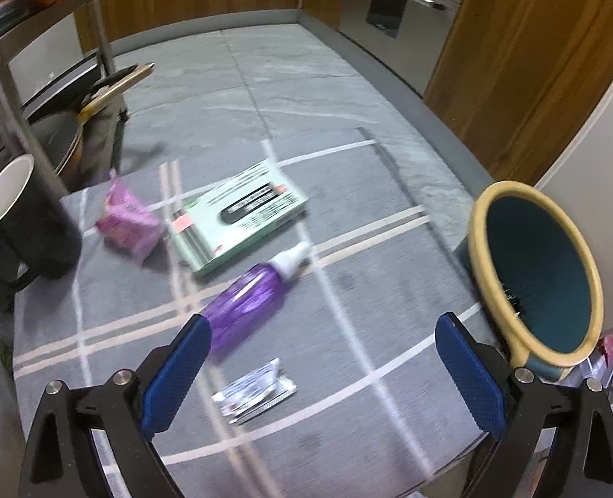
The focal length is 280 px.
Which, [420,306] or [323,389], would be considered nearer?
[323,389]

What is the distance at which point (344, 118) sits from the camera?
2.470ft

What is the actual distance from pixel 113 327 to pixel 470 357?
265 millimetres

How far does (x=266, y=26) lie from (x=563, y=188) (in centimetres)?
152.9

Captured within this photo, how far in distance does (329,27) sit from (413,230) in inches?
46.73

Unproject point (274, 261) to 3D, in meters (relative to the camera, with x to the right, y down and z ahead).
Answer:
(-0.026, 0.010, 0.231)

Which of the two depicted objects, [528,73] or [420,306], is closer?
[420,306]

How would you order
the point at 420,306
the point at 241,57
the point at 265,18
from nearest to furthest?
the point at 420,306 → the point at 241,57 → the point at 265,18

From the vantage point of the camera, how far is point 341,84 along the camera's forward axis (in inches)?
33.99

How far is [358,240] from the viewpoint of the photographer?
0.902 ft

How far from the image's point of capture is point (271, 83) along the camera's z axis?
2.707ft

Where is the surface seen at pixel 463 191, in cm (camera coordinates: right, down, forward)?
(41.5, -15.2, 66.0)

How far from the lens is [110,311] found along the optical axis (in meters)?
0.212

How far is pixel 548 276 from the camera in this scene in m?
0.334

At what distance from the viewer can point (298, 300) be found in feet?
0.792

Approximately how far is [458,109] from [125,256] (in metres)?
0.745

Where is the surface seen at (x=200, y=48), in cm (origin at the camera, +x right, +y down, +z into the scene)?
(-49.7, -89.6, 97.5)

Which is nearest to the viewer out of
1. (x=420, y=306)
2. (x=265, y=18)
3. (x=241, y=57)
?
(x=420, y=306)

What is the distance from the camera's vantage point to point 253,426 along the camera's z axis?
7.24 inches

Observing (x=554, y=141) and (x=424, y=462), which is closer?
(x=424, y=462)

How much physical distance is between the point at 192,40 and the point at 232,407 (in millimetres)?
1516

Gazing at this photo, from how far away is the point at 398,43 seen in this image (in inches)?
26.21

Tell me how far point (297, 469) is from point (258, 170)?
0.278m
